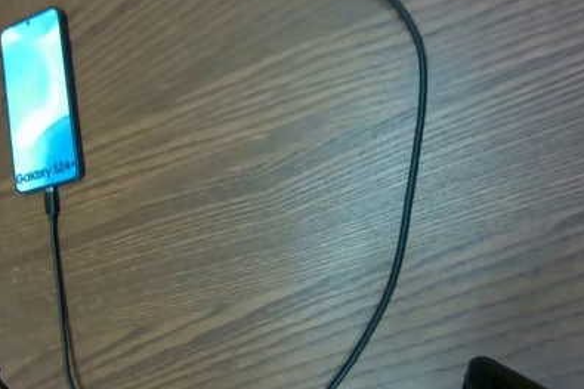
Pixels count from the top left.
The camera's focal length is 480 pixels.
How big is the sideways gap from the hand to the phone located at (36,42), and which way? 17.9 cm to the left.
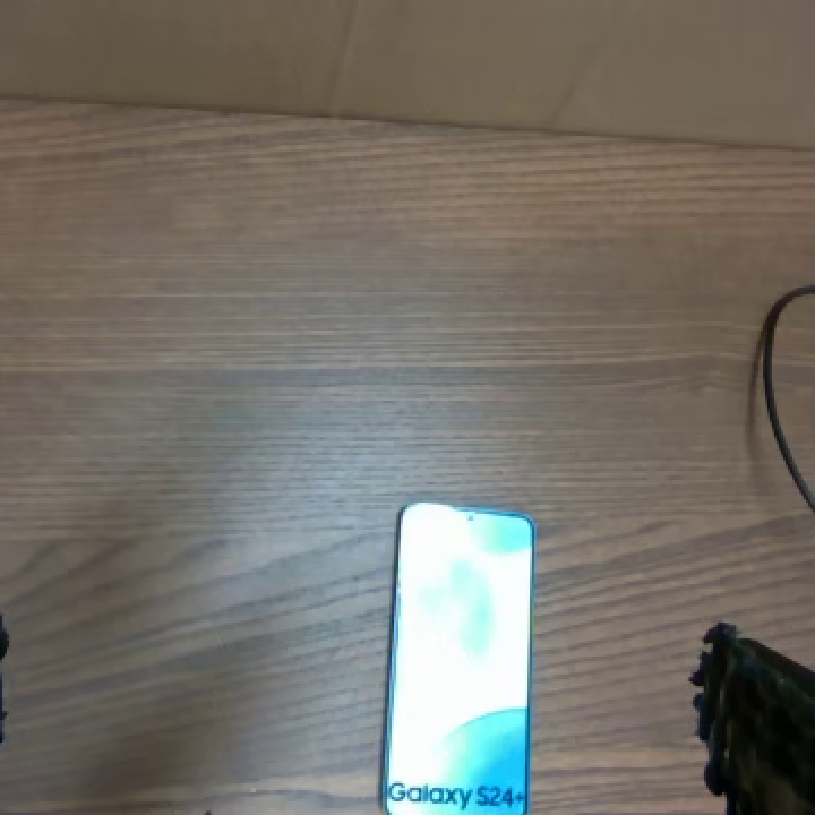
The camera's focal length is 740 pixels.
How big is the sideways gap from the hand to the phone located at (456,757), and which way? 4.9 cm to the right.
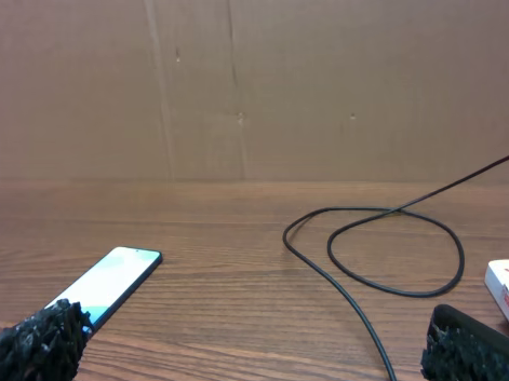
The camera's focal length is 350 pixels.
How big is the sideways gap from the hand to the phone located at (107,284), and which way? 17.5 cm to the left.
